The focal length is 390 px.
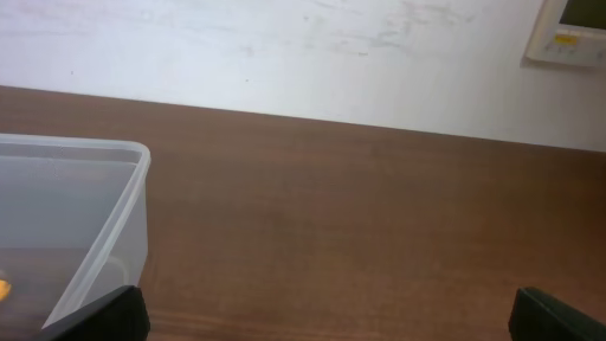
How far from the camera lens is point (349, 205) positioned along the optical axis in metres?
0.43

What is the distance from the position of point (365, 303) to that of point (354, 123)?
0.37 metres

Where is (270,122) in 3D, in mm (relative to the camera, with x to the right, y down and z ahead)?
(-50, -75, 603)

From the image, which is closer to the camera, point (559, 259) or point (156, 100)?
point (559, 259)

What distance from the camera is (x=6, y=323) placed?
272 millimetres

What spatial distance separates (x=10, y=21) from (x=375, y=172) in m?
0.56

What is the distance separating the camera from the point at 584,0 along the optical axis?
0.51 meters

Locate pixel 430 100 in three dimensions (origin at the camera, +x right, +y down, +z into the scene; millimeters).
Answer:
(206, -114, 607)

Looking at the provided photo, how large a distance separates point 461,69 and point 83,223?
1.751 feet

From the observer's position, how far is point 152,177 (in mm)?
441

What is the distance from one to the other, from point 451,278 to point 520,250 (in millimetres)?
104

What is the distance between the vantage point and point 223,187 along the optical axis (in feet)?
1.44

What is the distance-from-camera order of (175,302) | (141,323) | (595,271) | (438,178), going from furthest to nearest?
(438,178)
(595,271)
(175,302)
(141,323)

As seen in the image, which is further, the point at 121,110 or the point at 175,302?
the point at 121,110

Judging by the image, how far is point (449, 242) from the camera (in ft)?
1.28

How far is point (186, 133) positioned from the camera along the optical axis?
54.2 cm

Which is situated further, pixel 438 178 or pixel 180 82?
pixel 180 82

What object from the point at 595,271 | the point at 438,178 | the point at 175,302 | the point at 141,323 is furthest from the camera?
the point at 438,178

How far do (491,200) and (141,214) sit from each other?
0.40 metres

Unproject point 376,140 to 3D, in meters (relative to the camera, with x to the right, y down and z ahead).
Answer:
(0.115, -0.047, 0.587)

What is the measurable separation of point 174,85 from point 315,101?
0.22 metres

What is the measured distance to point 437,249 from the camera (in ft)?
1.25

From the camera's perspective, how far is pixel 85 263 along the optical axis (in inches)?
7.64
